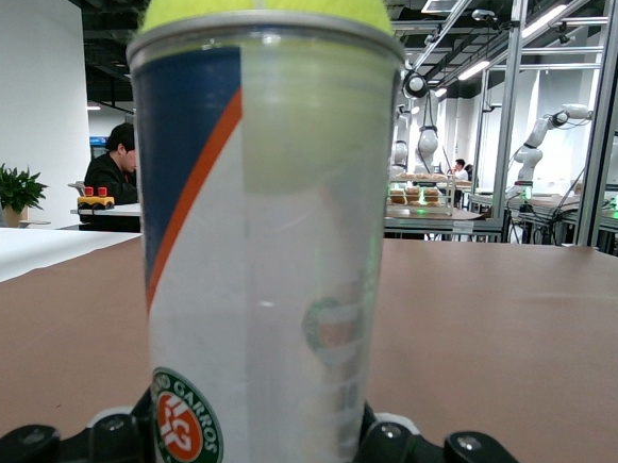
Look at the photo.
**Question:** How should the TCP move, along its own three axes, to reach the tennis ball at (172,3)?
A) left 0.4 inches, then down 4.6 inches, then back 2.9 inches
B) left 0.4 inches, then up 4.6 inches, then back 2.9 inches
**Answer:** B

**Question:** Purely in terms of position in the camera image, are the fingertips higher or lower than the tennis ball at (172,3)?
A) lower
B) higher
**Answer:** A

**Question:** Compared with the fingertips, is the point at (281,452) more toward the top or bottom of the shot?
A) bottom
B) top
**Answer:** A

